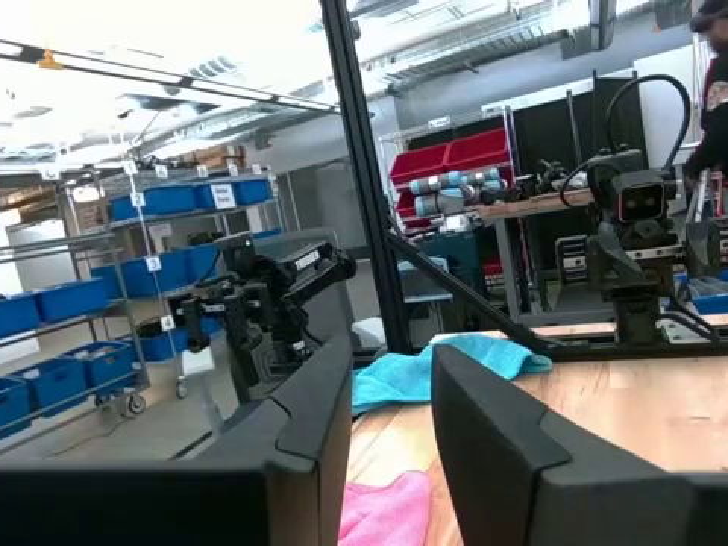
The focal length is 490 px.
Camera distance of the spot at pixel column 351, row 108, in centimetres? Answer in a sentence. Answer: The distance from the camera to the spot at pixel column 351, row 108 is 80.3 cm.
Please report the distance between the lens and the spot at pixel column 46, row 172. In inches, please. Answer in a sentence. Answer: Measured from the camera, the spot at pixel column 46, row 172 is 149.0 in away.
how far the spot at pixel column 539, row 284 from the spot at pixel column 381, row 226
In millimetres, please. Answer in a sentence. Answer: The spot at pixel column 539, row 284 and the spot at pixel column 381, row 226 sit about 2660 mm from each other.
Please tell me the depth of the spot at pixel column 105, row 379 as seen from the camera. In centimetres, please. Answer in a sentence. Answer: The distance from the camera to the spot at pixel column 105, row 379 is 320.2 cm.
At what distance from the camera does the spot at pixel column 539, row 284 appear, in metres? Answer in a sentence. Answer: Seen from the camera, the spot at pixel column 539, row 284 lies at a depth of 3.227 m.
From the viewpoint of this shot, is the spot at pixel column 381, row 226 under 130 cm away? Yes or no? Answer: yes
